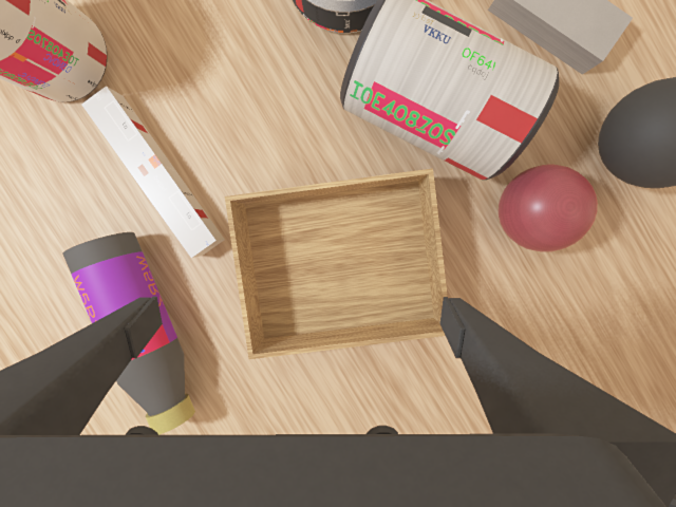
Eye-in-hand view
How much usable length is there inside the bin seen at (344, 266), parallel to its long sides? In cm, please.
12.7
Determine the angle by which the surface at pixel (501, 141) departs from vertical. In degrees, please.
52
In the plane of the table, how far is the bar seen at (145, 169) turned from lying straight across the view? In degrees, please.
55
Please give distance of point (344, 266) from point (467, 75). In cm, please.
14.5
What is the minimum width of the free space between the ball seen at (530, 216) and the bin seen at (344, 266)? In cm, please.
4.4
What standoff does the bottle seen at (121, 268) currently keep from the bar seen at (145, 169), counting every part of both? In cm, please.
2.4
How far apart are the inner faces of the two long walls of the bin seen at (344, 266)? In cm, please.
10.1
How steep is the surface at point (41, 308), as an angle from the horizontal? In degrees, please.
0
